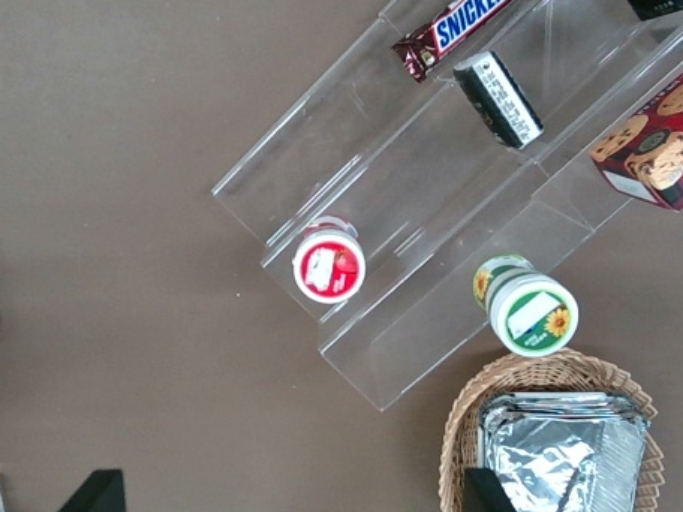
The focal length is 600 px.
The distance between the camera and pixel 483,443 comes out to fifty-nine centimetres.
The distance between the camera and pixel 599,499 comes out to fifty-nine centimetres.
The distance between the camera and pixel 354,57 comes out to fifty-five centimetres.
